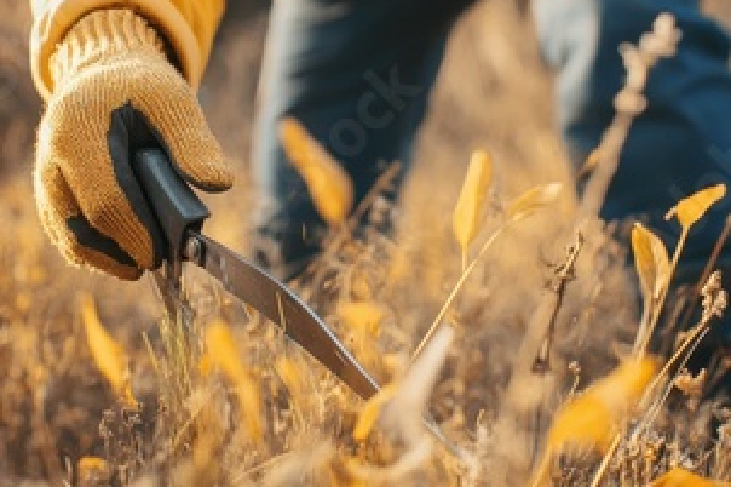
the tan work glove @ x=107, y=136 how wide Answer: 11.8 cm
Edge to edge, how wide is the black knife handle? Answer: 2.7 cm
Would you say the yellow leaf @ x=236, y=374 or the tan work glove @ x=107, y=136 is farther from the camera? Answer: the tan work glove
Longest side of the yellow leaf @ x=236, y=374 — how long? Answer: 6.3 cm
